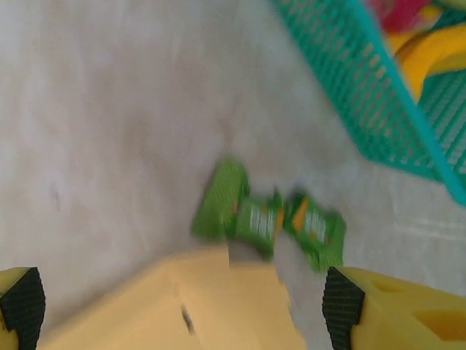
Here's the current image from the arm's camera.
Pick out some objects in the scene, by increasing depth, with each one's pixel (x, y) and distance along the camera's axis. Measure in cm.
- green candy wrapper: [258, 222]; 32.6 cm
- green candy wrapper: [320, 233]; 35.8 cm

